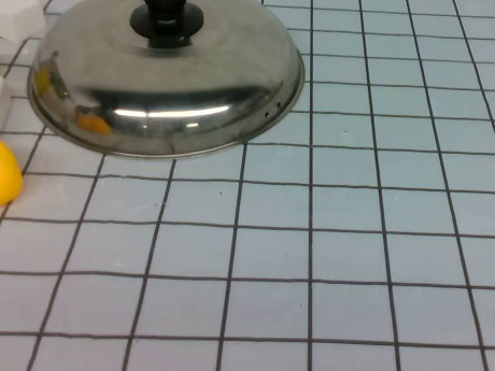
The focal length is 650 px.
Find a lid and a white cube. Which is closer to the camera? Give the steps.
Lid: pixel (165, 67), depth: about 49.2 cm
White cube: pixel (14, 13), depth: about 55.9 cm
Comparison: 49.2 < 55.9
Closer: lid
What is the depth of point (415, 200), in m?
0.48
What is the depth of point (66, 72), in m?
0.49
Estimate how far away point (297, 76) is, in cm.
55.8
